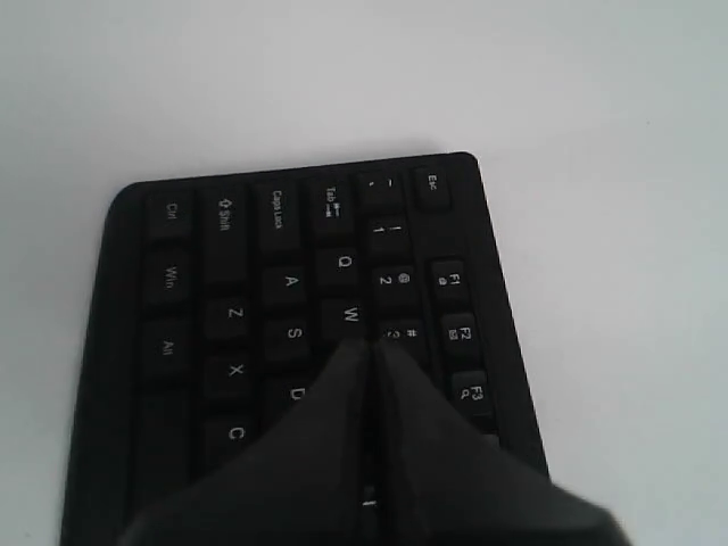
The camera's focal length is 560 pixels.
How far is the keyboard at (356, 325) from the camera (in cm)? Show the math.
Real span ≈ 14.2 cm
Endpoints: (82, 370), (507, 301)
Span in the image = √((507 - 82)² + (370 - 301)²) = 431 px
Depth = focal length · real span / span in the image = 560 · 14.2 / 431 = 18.5 cm
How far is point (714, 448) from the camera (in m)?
0.194
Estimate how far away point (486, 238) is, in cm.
20.1
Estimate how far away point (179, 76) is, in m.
0.248
